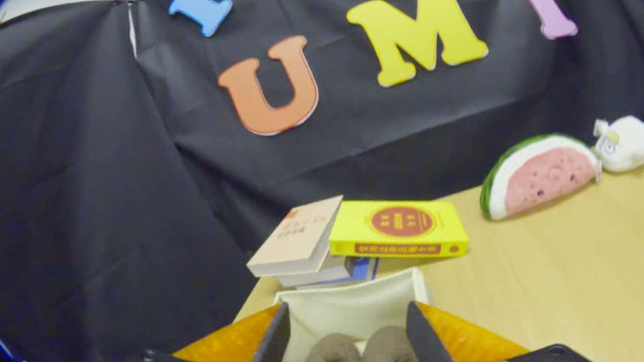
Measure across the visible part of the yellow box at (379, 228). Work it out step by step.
Actual span ≈ 26.7 cm
Opposite edges: (332, 228), (464, 229)
Span in the image = √((464 − 332)² + (229 − 228)²) = 132 px
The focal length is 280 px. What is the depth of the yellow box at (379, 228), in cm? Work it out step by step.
Distance from the camera = focal length × actual span / span in the image = 280 × 26.7 / 132 = 56.6 cm
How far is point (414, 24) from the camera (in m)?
0.69
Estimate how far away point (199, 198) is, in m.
0.94
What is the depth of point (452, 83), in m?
0.75
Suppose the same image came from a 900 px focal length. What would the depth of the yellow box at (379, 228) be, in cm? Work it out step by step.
Distance from the camera = focal length × actual span / span in the image = 900 × 26.7 / 132 = 182.0 cm
